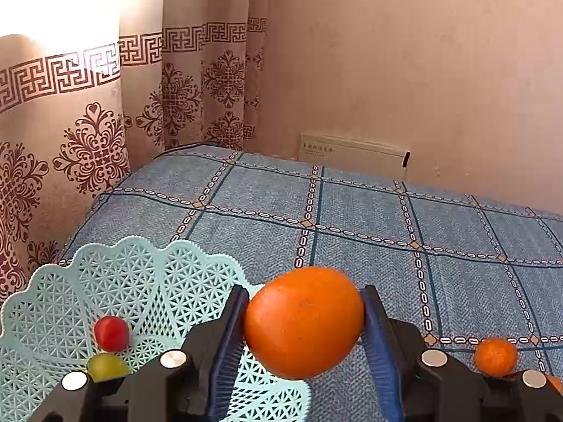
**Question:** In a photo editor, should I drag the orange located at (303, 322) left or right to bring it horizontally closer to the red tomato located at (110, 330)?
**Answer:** left

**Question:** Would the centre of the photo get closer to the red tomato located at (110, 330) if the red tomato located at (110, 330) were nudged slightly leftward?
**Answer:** no

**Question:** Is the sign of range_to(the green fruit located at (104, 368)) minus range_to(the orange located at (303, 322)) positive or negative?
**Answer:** positive

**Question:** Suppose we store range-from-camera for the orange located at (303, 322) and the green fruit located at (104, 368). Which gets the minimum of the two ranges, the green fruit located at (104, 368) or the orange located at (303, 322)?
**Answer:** the orange

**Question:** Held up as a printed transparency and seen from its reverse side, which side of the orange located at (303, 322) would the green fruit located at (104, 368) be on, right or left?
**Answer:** right

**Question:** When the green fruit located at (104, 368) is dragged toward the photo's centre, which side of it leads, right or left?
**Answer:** right

